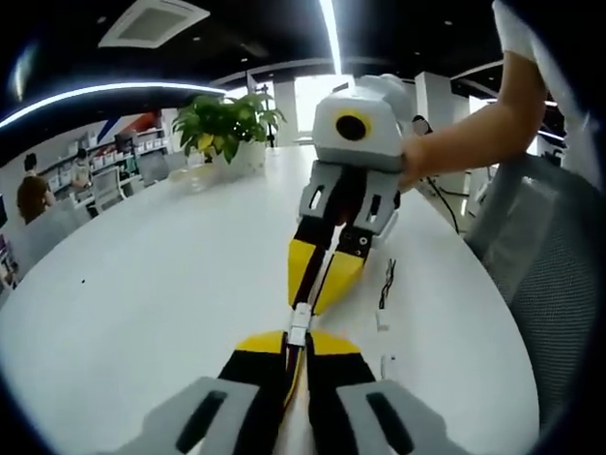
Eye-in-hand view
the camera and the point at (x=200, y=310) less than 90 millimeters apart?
no
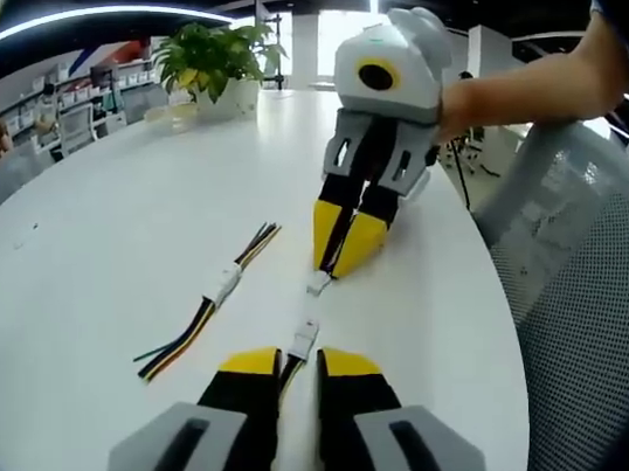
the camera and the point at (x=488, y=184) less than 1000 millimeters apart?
no
